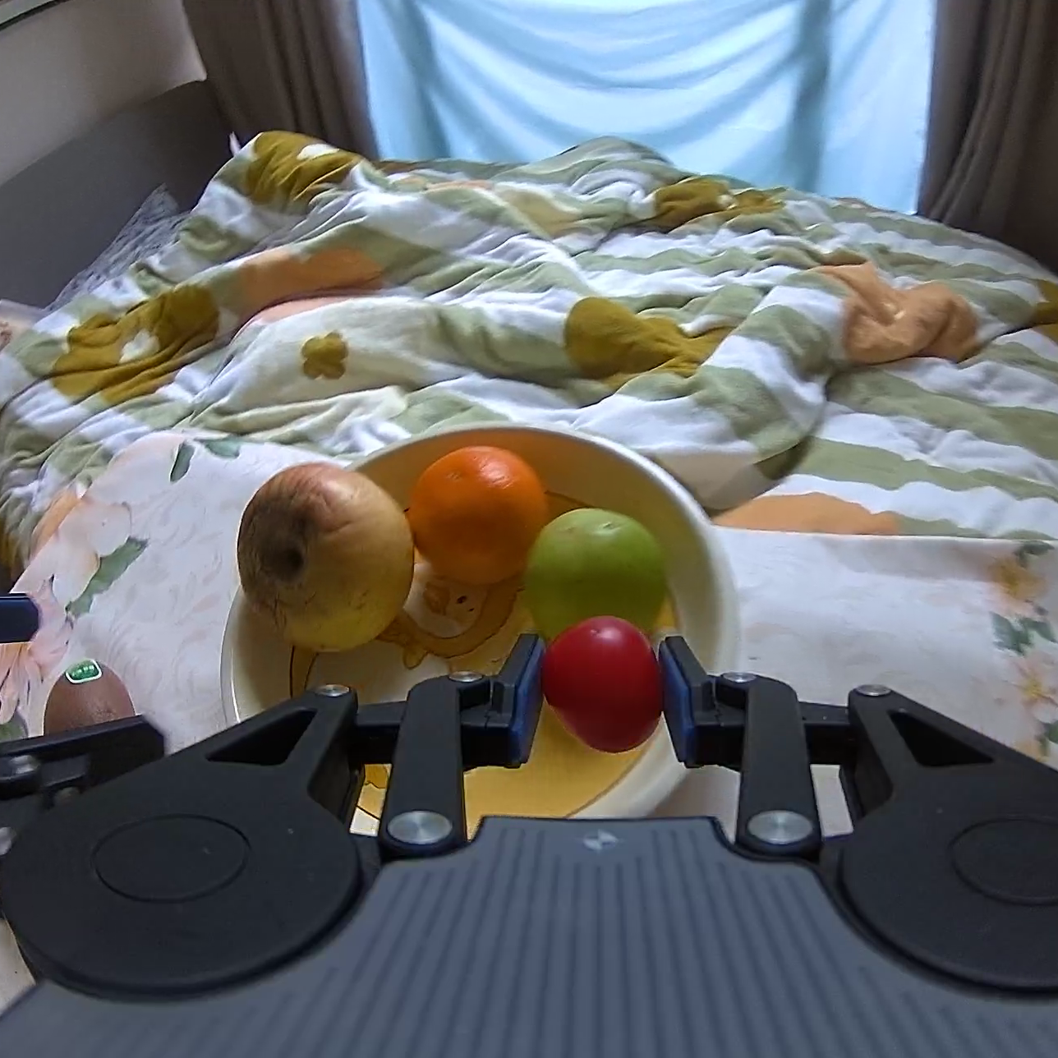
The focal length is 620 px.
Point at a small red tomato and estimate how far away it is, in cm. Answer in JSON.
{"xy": [600, 669], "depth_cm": 12.3}
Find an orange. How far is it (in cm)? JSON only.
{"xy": [476, 513], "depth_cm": 22.8}
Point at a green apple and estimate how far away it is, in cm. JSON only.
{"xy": [595, 561], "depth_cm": 20.7}
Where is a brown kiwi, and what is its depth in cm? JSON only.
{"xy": [89, 695], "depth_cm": 18.5}
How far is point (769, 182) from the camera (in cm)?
119.1
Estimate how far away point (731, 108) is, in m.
1.093
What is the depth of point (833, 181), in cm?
114.8
